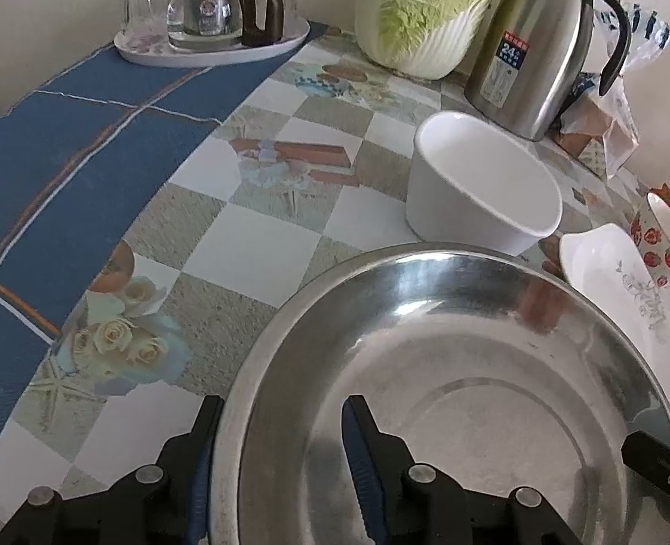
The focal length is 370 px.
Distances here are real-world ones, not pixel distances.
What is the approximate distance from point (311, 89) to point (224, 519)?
0.37 meters

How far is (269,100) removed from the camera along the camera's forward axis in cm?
32.1

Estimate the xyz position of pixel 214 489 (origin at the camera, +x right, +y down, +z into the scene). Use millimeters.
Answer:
(-29, 54, 76)

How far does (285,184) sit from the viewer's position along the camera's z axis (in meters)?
0.26

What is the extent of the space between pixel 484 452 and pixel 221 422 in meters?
0.12

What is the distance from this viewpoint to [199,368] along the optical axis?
0.17 metres

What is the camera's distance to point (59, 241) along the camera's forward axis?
193 millimetres

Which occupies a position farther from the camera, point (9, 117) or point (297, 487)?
point (9, 117)

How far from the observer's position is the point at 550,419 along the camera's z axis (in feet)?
0.52

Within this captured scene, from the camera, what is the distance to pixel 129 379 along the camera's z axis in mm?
157

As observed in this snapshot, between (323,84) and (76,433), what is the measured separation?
38.0 cm

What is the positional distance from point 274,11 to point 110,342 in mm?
392

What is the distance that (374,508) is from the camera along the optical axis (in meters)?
0.07

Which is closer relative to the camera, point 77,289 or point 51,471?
point 51,471

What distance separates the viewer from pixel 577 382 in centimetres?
17.1

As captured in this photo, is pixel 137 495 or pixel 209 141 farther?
pixel 209 141

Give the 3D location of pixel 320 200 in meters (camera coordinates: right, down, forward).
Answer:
(-0.009, -0.050, 0.253)

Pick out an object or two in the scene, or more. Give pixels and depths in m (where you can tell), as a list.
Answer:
- black handle [622, 42]
- counter [223, 200]: 0.236 m
- napa cabbage [426, 3]
- blue checked cloth [2, 236]: 0.185 m
